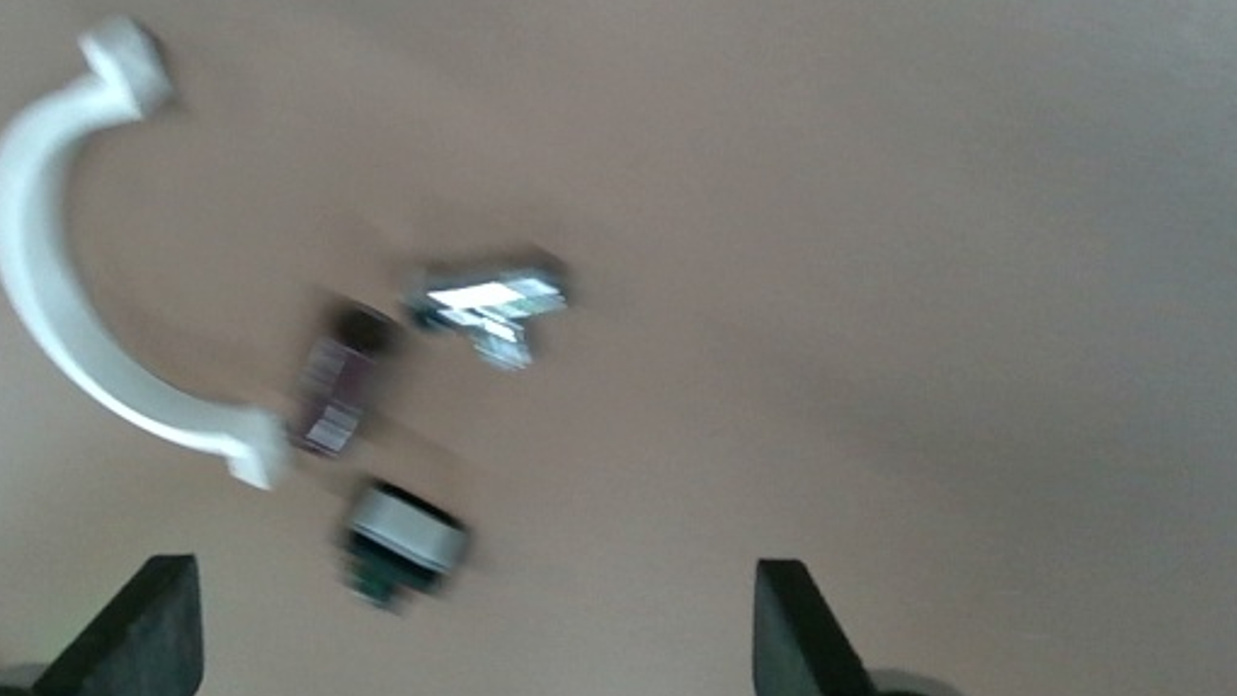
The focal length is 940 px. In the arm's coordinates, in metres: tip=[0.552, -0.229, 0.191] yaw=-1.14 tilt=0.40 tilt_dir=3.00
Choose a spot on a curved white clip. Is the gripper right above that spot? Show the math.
Curved white clip: at (127, 86)
Spot straight below the gripper: (627, 209)
Error right in the image: about -0.184 m
Error up in the image: about 0.043 m
Image right, in the arm's axes = (cos(yaw), sin(yaw)) = (cos(-1.14), sin(-1.14)) = (0.418, -0.909)
Image up, in the arm's axes = (-sin(yaw), cos(yaw)) = (0.909, 0.418)
Move = error right * image right + error up * image up = -0.184 * (0.418, -0.909) + 0.043 * (0.909, 0.418) = (-0.038, 0.185) m
Target = tip + move = (0.552, -0.229) + (-0.038, 0.185) = (0.514, -0.044) m
Length of the move = sqrt((-0.038)^2 + 0.185^2) = 0.189 m
Lined up (within 0.02 m)? 0.189 >= 0.02, so no
